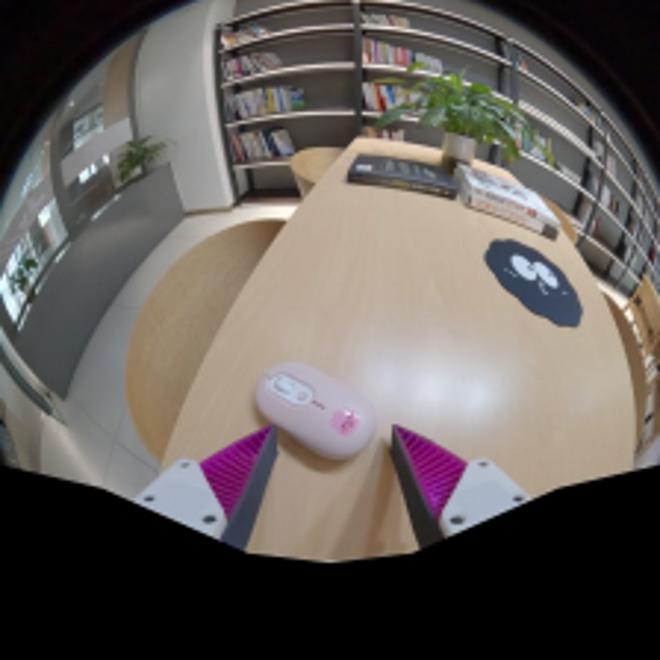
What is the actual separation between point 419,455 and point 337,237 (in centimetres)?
32.6

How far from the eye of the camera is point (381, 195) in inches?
18.19

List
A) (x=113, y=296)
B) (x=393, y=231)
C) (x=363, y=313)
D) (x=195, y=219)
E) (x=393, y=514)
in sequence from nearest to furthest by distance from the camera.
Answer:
1. (x=393, y=514)
2. (x=363, y=313)
3. (x=393, y=231)
4. (x=113, y=296)
5. (x=195, y=219)

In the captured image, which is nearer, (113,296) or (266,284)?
(266,284)

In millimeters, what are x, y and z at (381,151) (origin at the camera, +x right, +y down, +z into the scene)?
(173, -604, 712)

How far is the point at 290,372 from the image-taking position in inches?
8.28

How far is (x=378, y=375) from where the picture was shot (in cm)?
23.3

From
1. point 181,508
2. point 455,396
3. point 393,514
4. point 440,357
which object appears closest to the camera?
point 181,508

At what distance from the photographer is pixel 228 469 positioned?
98 millimetres

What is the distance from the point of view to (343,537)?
5.80 inches

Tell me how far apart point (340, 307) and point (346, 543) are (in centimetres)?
23.4

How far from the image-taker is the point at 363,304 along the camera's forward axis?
286mm

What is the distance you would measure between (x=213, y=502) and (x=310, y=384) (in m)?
0.13

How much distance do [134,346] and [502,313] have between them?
19.51 inches

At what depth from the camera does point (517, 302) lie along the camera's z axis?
28.7 centimetres

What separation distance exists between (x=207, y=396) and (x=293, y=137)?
91.06 inches

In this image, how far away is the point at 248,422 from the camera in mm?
208

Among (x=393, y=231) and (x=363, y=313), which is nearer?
(x=363, y=313)

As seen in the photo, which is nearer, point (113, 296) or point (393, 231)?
point (393, 231)

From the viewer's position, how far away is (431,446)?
0.12 metres

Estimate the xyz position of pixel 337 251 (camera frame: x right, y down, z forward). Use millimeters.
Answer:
(9, -107, 346)

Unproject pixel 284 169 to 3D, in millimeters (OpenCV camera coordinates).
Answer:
(-434, -1499, 2057)

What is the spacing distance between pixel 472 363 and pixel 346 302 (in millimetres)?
155
